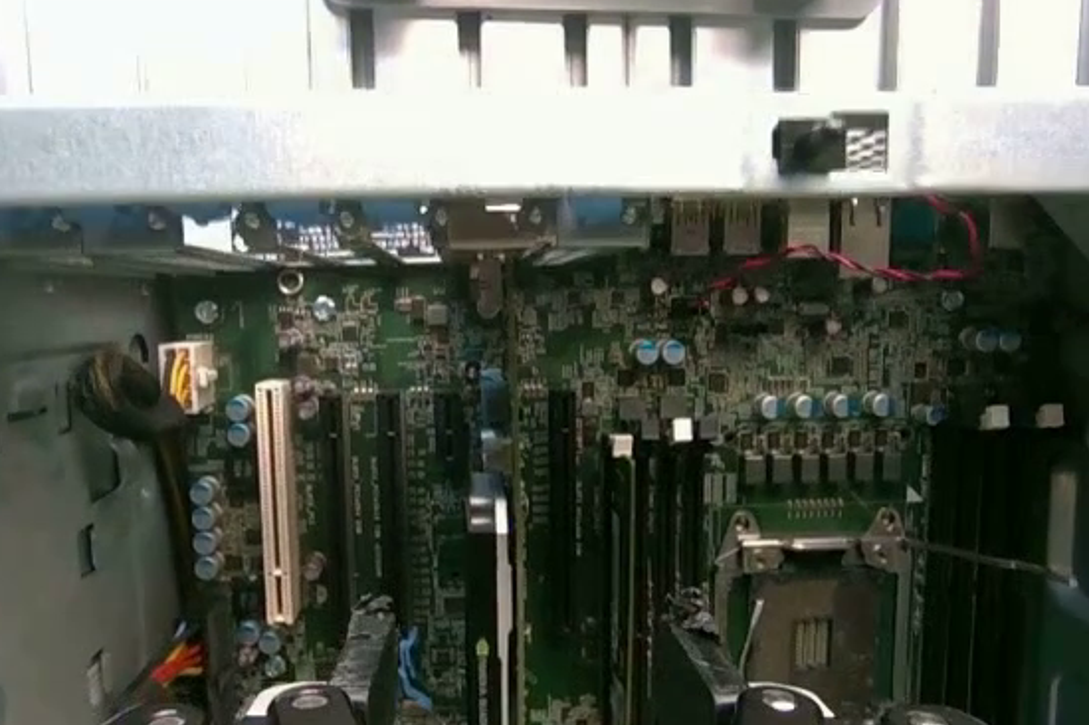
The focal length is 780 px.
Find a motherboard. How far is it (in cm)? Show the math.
Position in the image: (626, 444)
Opposite edges: (192, 529), (925, 513)
Apparent size = √((925 - 192)² + (529 - 513)²) = 733 px
Real size ≈ 27.1 cm
Distance = focal length × real size / apparent size = 780 × 27.1 / 733 = 28.8 cm
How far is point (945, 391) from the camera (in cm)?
28.8
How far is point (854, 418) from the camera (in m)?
0.29
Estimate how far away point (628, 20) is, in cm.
29.3
